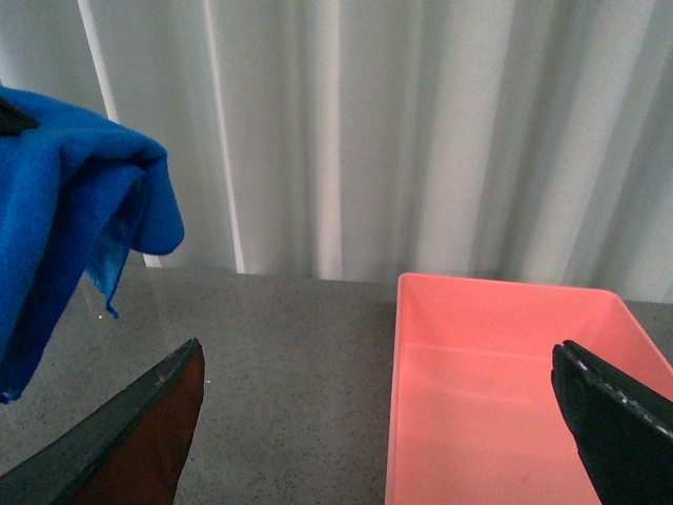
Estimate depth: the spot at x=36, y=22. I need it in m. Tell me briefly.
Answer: 0.551 m from the camera.
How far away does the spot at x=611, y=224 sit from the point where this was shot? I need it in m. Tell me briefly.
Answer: Estimated at 0.624 m.
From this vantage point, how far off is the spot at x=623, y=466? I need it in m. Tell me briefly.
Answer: Roughly 0.078 m.
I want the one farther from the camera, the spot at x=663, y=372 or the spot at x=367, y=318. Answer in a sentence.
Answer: The spot at x=367, y=318 is the farther one.
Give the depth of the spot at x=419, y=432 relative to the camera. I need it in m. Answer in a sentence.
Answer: I'd say 0.425 m.
